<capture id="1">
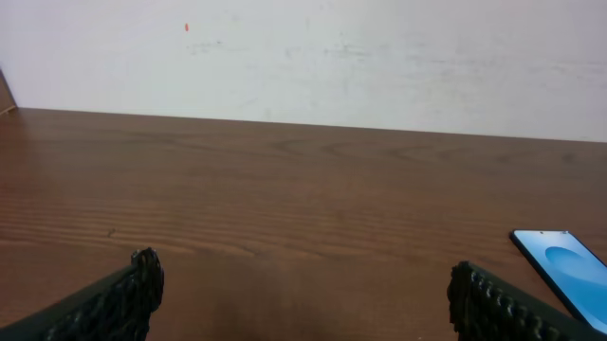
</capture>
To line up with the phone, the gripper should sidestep right.
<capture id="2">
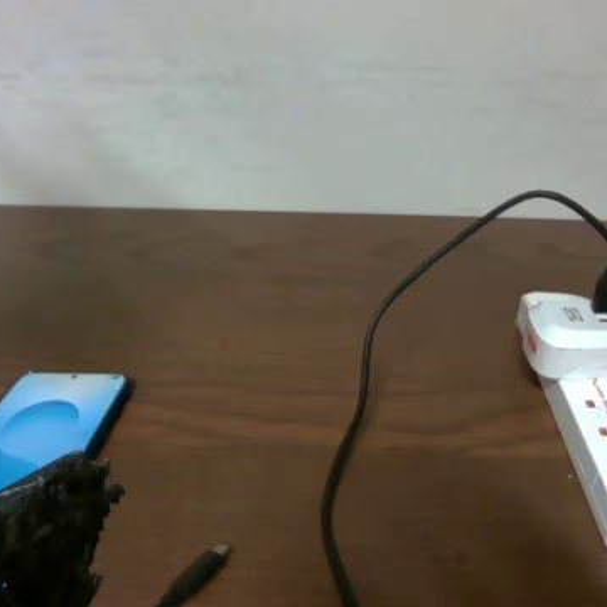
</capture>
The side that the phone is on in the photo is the left.
